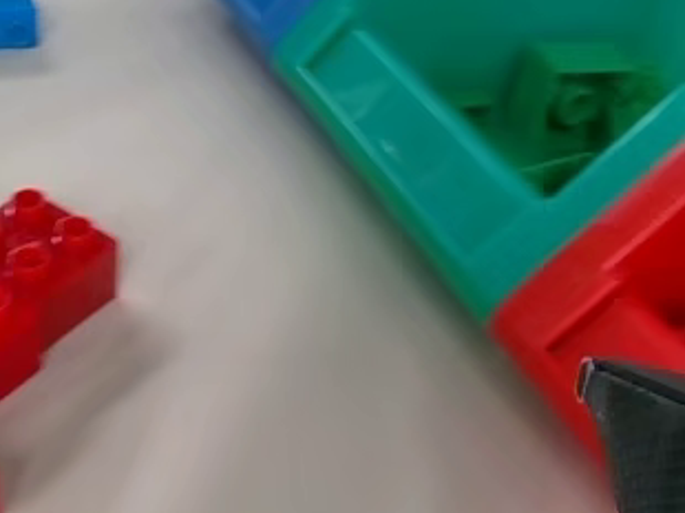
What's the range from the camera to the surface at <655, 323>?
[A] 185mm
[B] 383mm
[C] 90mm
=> [A]
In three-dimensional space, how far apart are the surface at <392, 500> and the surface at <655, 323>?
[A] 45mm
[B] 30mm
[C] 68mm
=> [C]
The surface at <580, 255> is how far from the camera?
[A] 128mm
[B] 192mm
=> [B]
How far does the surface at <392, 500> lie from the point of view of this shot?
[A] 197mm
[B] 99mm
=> [A]
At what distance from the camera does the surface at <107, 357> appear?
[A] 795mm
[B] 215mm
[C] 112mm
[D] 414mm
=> [B]
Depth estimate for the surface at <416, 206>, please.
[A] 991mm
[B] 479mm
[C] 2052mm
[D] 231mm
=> [D]
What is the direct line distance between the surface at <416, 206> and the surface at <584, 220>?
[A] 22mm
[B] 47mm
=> [B]
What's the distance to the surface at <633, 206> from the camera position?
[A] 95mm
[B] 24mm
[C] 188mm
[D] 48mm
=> [C]
